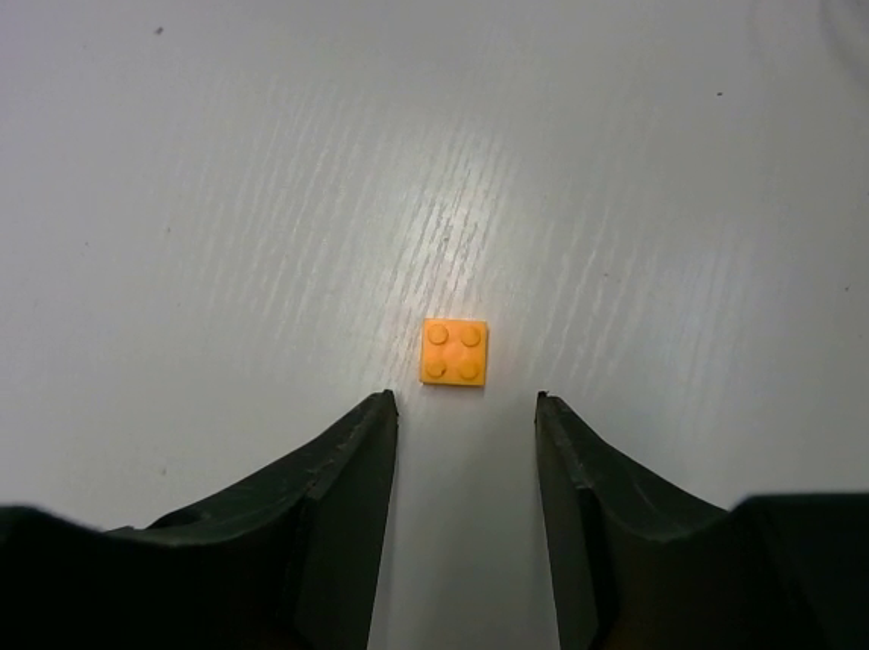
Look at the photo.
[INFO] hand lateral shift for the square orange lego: Left by 0.3 centimetres
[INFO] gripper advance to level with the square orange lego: 1.3 centimetres
